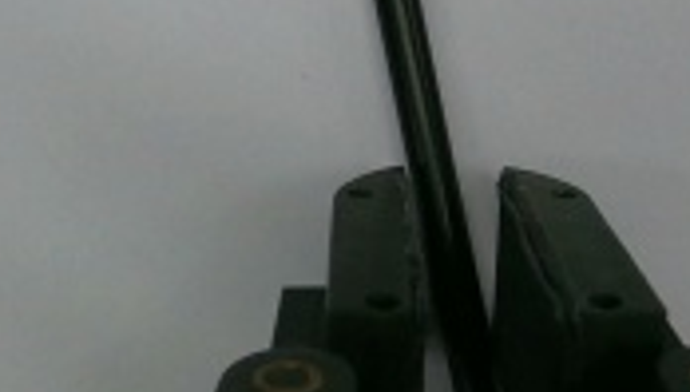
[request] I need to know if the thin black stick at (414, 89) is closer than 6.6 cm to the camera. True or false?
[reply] False.
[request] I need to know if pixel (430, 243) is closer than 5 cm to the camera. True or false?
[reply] False.
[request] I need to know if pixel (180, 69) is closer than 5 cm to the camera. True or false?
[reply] False.
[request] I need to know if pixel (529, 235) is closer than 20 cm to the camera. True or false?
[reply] True.
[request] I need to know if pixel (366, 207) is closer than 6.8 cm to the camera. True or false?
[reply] False.
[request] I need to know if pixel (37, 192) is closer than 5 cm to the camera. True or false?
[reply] False.
